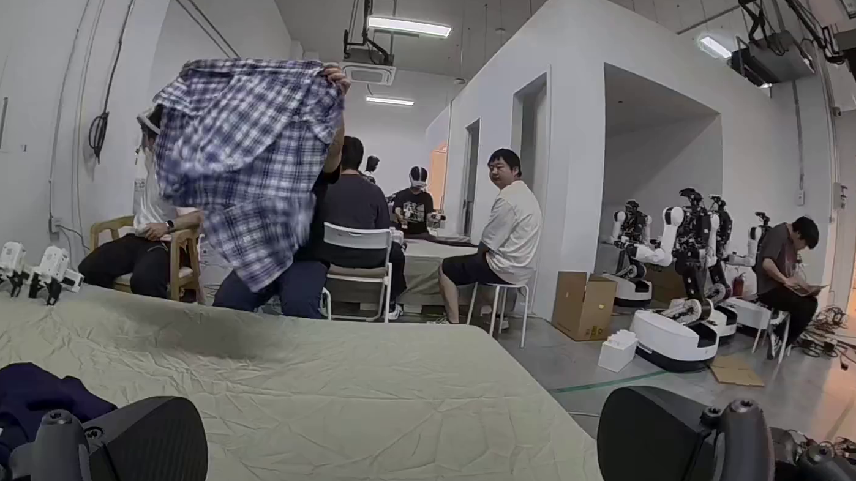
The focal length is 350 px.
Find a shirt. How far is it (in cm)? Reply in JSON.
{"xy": [512, 231], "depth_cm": 201.3}
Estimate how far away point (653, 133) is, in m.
4.007
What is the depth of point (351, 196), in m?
2.027
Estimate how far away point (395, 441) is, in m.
0.523
